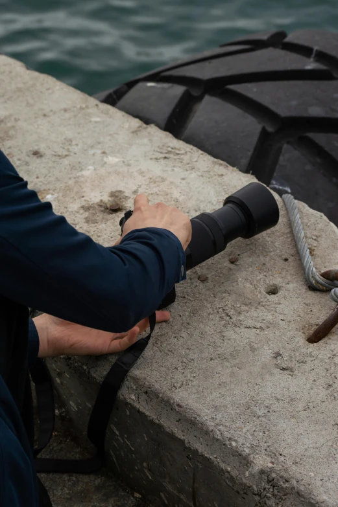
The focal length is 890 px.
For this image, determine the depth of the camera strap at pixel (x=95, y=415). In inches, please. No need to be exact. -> Roughly 50 in.
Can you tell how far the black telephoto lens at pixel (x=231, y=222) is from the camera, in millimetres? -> Roughly 1354 mm.
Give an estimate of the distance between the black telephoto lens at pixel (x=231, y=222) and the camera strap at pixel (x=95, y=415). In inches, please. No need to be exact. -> Roughly 14 in.
